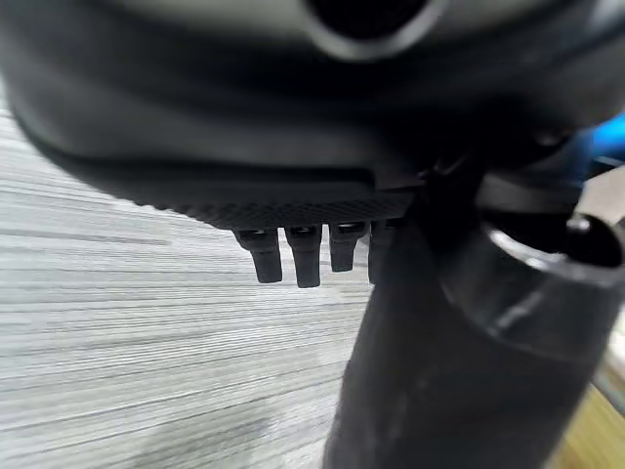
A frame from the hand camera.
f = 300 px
nearer of point (466,448) and point (307,220): Point (466,448).
measured depth of point (389,270): 3 in.
distance from camera to point (390,319): 3 in.
point (326,187) / point (389,270) distance: 1 in.
front-most of point (521,442), point (339,50): Point (339,50).
